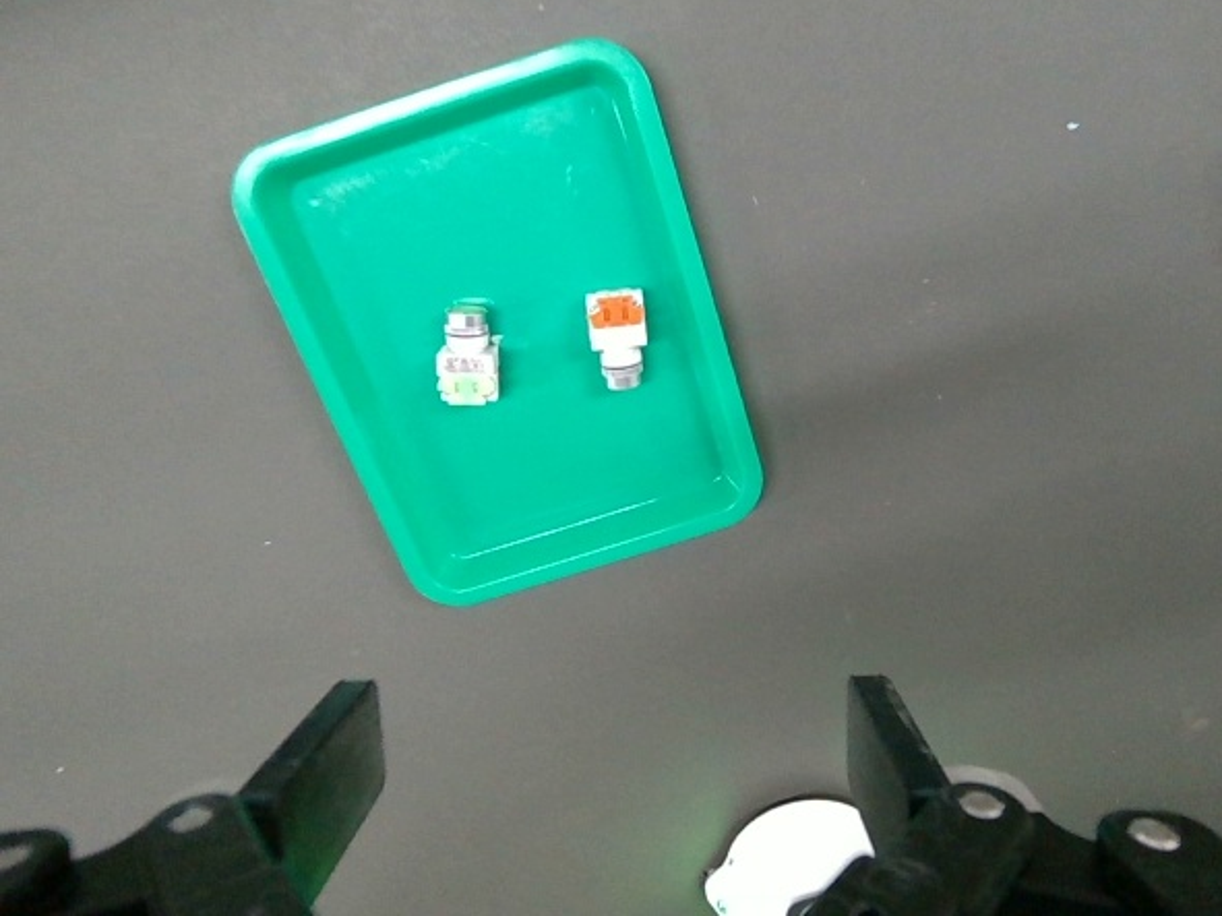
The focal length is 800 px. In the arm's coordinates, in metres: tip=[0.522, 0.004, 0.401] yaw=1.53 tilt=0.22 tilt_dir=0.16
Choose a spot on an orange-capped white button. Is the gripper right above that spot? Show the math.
Orange-capped white button: at (617, 336)
Going straight down, the gripper lands at: (624, 347)
Error right in the picture ≈ -0.004 m
Error up in the picture ≈ 0.008 m
Picture right, in the arm's axes = (cos(yaw), sin(yaw)) = (cos(1.53), sin(1.53)) = (0.041, 0.999)
Picture up, in the arm's axes = (-sin(yaw), cos(yaw)) = (-0.999, 0.041)
Move = error right · picture right + error up · picture up = -0.004 · (0.041, 0.999) + 0.008 · (-0.999, 0.041) = (-0.008, -0.004) m
New position = tip + move = (0.522, 0.004) + (-0.008, -0.004) = (0.514, 0.000) m
Length of the move = √((-0.008)² + (-0.004)²) = 0.009 m
Lined up (within 0.02 m)? 0.009 < 0.02, so yes
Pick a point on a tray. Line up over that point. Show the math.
Tray: at (559, 193)
Going straight down, the gripper lands at: (624, 347)
Error right in the picture ≈ -0.040 m
Error up in the picture ≈ 0.098 m
Picture right, in the arm's axes = (cos(yaw), sin(yaw)) = (cos(1.53), sin(1.53)) = (0.041, 0.999)
Picture up, in the arm's axes = (-sin(yaw), cos(yaw)) = (-0.999, 0.041)
Move = error right · picture right + error up · picture up = -0.040 · (0.041, 0.999) + 0.098 · (-0.999, 0.041) = (-0.100, -0.036) m
New position = tip + move = (0.522, 0.004) + (-0.100, -0.036) = (0.422, -0.032) m
Length of the move = √((-0.100)² + (-0.036)²) = 0.106 m
Lined up before moving (within 0.02 m)? 0.106 ≥ 0.02, so no
